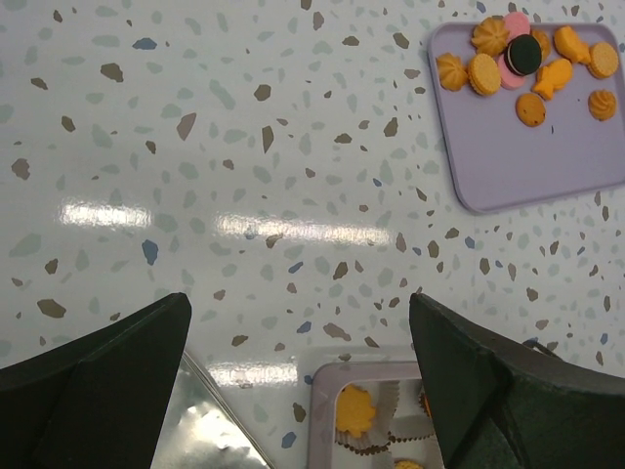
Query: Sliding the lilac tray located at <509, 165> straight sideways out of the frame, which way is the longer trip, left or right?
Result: left
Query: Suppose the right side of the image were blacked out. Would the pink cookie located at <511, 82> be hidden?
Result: yes
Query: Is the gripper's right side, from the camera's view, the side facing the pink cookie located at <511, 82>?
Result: yes
